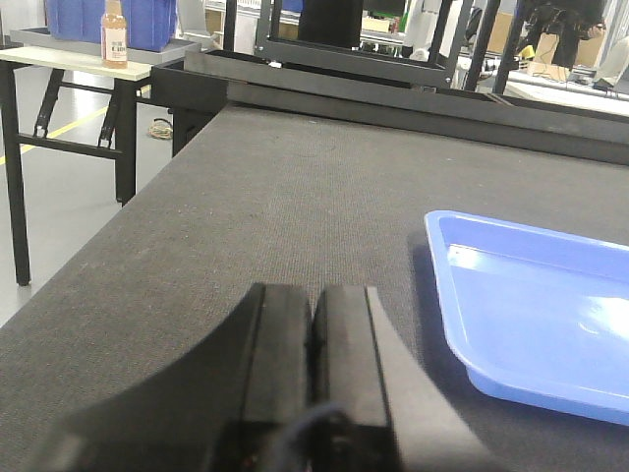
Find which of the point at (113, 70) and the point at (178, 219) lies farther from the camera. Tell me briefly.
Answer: Looks like the point at (113, 70).
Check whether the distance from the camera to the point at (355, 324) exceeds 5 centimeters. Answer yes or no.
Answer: Yes.
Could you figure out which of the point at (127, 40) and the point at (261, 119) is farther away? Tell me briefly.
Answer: the point at (127, 40)
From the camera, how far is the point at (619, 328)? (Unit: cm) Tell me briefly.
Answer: Roughly 41.3 centimeters.
